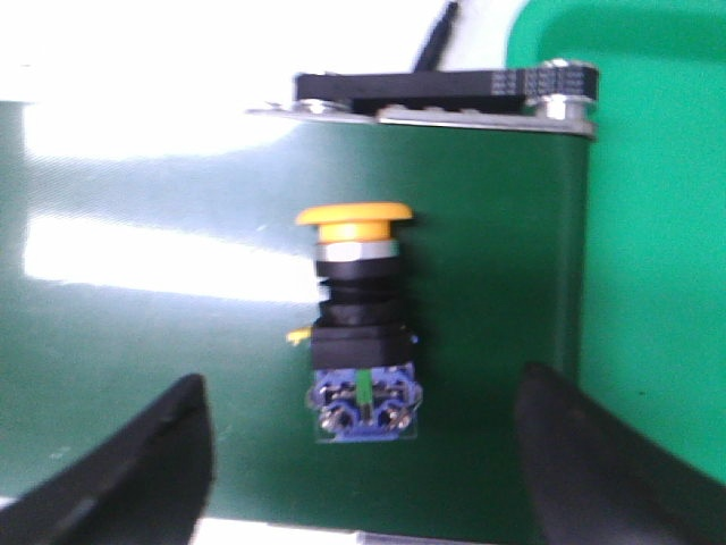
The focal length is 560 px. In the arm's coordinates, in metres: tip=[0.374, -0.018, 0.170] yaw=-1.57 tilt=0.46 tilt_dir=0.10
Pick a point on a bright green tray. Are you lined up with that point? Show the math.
Bright green tray: at (653, 334)
Going straight down, the gripper lands at: (380, 383)
Offset right in the picture: about 0.126 m
Offset up in the picture: about 0.010 m
Picture right, in the arm's axes = (cos(yaw), sin(yaw)) = (cos(-1.57), sin(-1.57)) = (0.001, -1.000)
Picture up, in the arm's axes = (-sin(yaw), cos(yaw)) = (1.000, 0.001)
Move = offset right * picture right + offset up * picture up = 0.126 * (0.001, -1.000) + 0.010 * (1.000, 0.001) = (0.010, -0.126) m
Goal = tip + move = (0.374, -0.018) + (0.010, -0.126) = (0.384, -0.144) m
Length of the move = sqrt(0.010^2 + (-0.126)^2) = 0.126 m
Lined up (within 0.02 m)? 0.126 >= 0.02, so no
